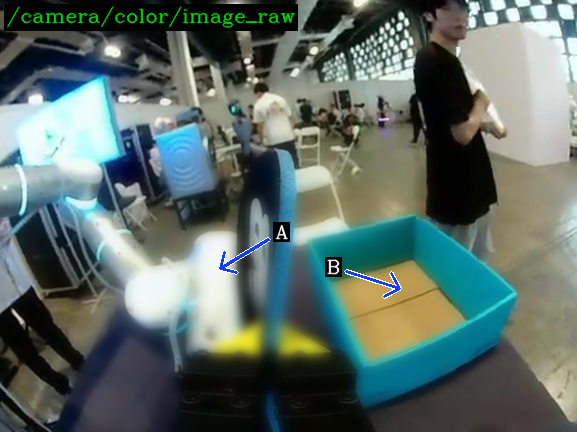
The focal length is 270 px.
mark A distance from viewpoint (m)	0.37
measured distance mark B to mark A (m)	0.44
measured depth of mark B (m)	0.59
